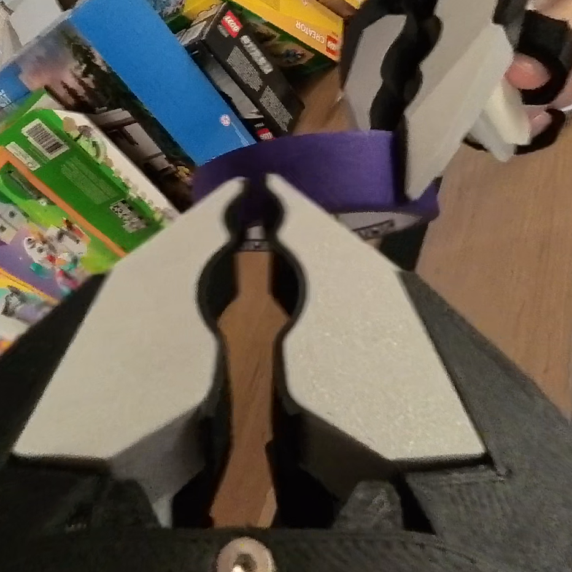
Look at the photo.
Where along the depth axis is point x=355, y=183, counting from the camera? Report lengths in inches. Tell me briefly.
Seen from the camera, point x=355, y=183 lies at a depth of 6.0 in.
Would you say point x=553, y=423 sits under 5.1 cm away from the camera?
no
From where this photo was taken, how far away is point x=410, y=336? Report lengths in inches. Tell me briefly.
The camera is separated from point x=410, y=336 by 3.3 in.
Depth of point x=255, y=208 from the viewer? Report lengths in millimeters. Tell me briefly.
The range from the camera to point x=255, y=208 is 129 mm.
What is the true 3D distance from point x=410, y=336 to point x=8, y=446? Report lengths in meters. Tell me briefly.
The actual distance between point x=410, y=336 and point x=8, y=446 is close to 0.062 m.
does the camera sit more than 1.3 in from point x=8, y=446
yes
